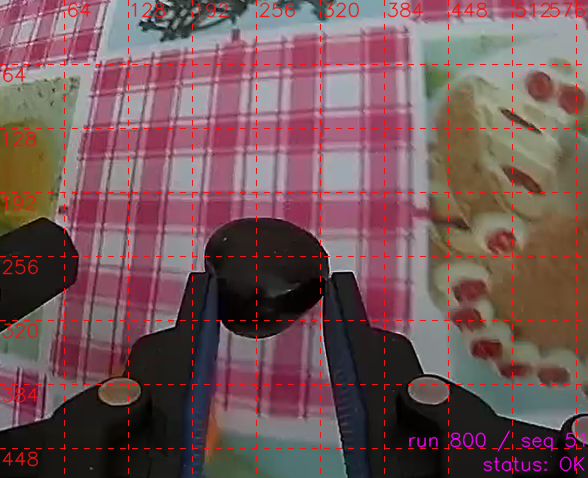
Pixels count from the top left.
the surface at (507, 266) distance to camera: 0.148 metres
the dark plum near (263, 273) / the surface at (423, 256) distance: 0.054 metres
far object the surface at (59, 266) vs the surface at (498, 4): the surface at (498, 4)
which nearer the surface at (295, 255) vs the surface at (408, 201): the surface at (295, 255)
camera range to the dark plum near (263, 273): 0.123 metres
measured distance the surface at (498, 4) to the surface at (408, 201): 0.074 metres
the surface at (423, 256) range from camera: 0.155 metres
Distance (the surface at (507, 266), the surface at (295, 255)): 0.064 metres
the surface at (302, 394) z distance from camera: 0.157 metres
